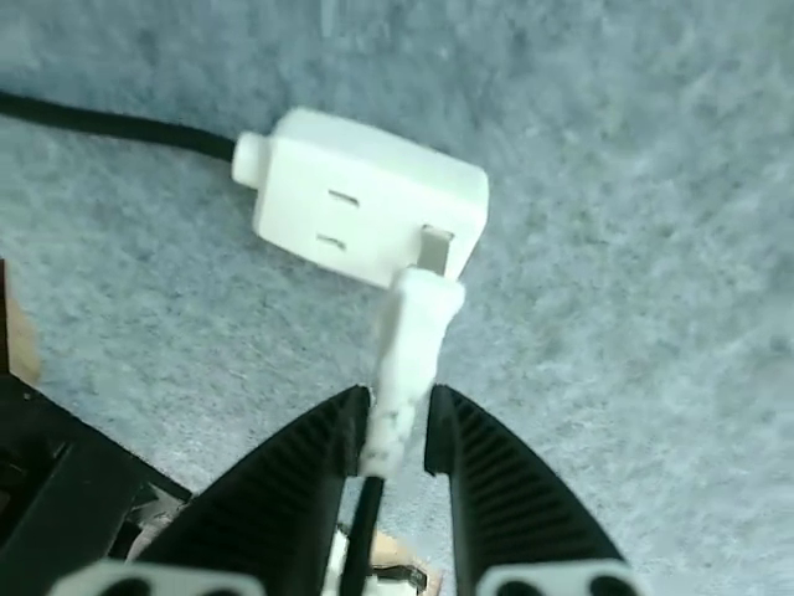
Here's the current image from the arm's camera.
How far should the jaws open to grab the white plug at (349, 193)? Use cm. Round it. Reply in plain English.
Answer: The width of the white plug at (349, 193) is 3 centimetres.
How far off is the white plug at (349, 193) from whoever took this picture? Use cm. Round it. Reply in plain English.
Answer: Seen from the camera, the white plug at (349, 193) lies at a depth of 12 centimetres.
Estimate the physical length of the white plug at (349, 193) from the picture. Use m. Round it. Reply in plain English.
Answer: The true length of the white plug at (349, 193), not its pixel size, is 0.06 metres.
